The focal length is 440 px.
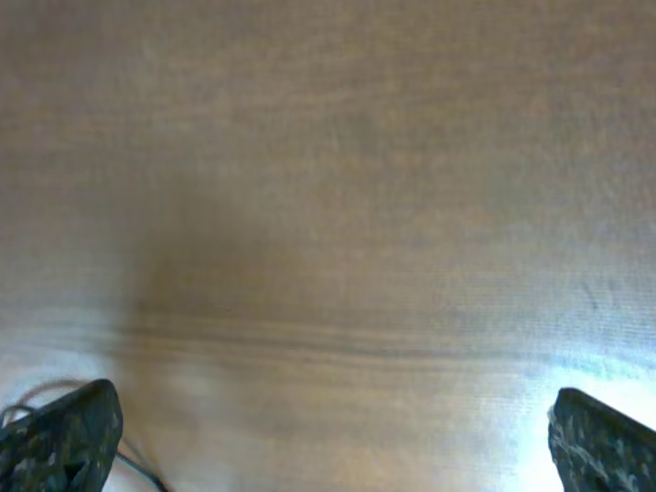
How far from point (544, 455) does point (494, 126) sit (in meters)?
0.22

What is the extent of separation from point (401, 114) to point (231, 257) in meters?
0.15

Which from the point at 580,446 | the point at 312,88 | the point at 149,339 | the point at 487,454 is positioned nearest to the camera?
the point at 580,446

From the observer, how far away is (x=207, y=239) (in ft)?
1.03

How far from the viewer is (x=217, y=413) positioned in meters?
0.34

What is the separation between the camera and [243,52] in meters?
0.28

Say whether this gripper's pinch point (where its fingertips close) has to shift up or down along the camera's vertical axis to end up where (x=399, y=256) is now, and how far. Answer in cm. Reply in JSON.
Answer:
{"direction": "up", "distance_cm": 2.8}

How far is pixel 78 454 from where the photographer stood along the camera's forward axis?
0.268ft

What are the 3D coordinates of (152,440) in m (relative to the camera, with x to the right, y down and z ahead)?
(-0.144, 0.160, 0.365)

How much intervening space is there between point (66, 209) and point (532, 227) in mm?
329

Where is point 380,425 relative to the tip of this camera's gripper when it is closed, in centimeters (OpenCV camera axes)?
(3.5, 9.2, 21.7)

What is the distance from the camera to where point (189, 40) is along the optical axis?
28.7cm

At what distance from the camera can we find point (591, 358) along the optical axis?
26.7 centimetres

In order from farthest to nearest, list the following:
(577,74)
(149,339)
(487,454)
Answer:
(149,339), (487,454), (577,74)

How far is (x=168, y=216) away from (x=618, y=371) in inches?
12.24

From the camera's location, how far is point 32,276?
359mm

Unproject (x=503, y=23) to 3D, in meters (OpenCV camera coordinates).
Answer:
(0.097, -0.123, 0.241)

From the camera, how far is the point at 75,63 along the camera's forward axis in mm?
310

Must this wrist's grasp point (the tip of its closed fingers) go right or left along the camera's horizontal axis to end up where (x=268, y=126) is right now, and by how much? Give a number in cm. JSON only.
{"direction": "left", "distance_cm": 4.0}

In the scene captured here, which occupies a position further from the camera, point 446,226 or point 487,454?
point 487,454

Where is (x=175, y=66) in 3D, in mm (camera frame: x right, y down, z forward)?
(-100, -118, 293)

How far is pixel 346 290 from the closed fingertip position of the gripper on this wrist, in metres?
0.20

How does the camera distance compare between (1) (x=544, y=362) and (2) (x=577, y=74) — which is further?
(1) (x=544, y=362)

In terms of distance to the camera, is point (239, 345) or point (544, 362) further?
point (239, 345)

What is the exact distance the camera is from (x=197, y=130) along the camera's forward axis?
0.30 meters

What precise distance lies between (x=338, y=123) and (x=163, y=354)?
219 millimetres

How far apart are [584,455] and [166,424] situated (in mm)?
344
